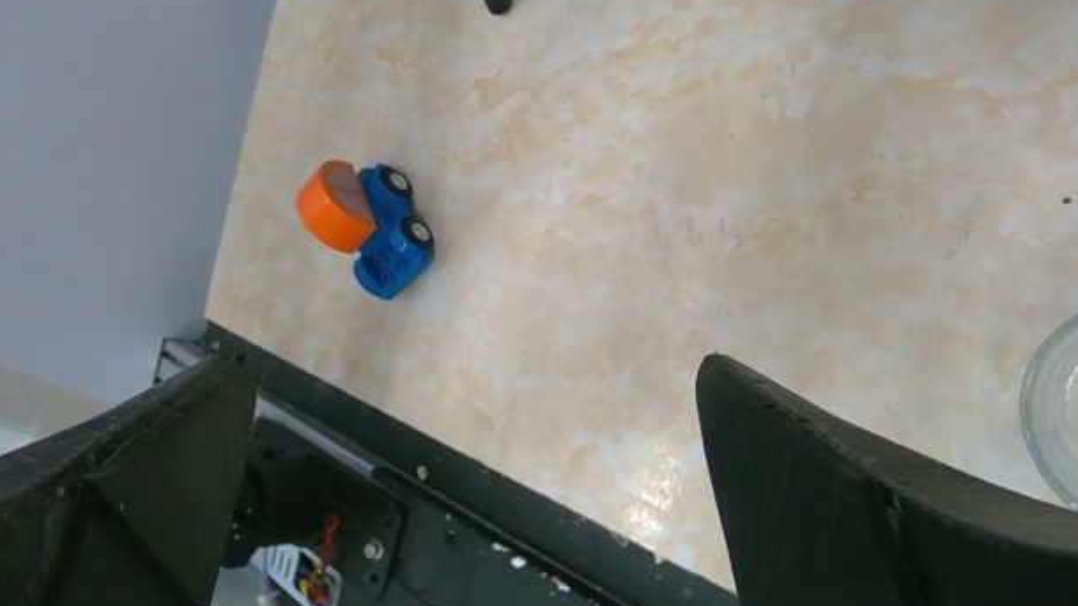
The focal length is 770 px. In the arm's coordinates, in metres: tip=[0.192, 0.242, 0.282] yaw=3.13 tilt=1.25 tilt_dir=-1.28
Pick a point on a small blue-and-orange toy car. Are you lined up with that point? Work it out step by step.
Small blue-and-orange toy car: at (367, 225)
Going straight down, the gripper lands at: (879, 428)
Gap right in the picture ≈ -0.299 m
Gap up in the picture ≈ 0.148 m
Picture right, in the arm's axes = (cos(yaw), sin(yaw)) = (cos(3.13), sin(3.13)) = (-1.000, 0.012)
Picture up, in the arm's axes = (-sin(yaw), cos(yaw)) = (-0.012, -1.000)
Move = gap right * picture right + gap up * picture up = -0.299 * (-1.000, 0.012) + 0.148 * (-0.012, -1.000) = (0.297, -0.152) m
Goal = tip + move = (0.192, 0.242) + (0.297, -0.152) = (0.489, 0.090) m
Distance to move = sqrt(0.297^2 + (-0.152)^2) = 0.334 m
Lined up (within 0.02 m)? 0.334 >= 0.02, so no
